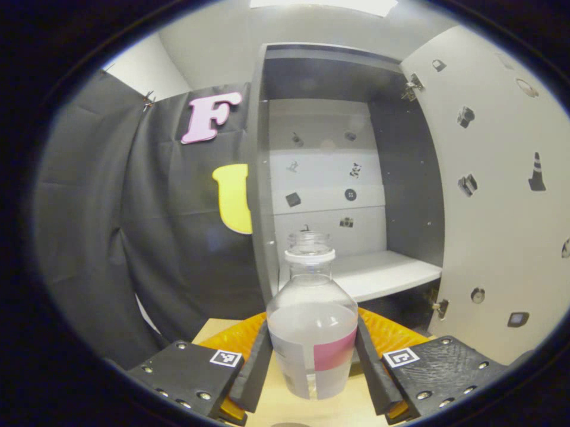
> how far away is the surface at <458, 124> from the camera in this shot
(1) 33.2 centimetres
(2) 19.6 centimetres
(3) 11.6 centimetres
2
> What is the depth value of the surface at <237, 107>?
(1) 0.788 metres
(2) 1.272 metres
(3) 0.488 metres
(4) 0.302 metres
1
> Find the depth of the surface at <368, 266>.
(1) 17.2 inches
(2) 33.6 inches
1
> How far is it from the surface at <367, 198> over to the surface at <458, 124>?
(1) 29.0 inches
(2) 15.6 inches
2
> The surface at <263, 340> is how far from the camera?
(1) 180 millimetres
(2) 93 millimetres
2
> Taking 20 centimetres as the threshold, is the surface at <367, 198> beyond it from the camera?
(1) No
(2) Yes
2
